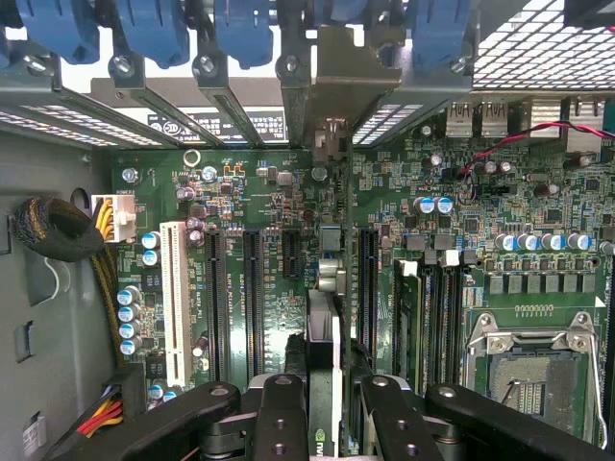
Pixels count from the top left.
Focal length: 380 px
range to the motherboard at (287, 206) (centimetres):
20.3
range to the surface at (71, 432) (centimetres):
16.3
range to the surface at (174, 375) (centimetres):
19.7
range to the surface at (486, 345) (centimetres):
21.1
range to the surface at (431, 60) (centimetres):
8.6
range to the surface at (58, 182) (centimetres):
16.7
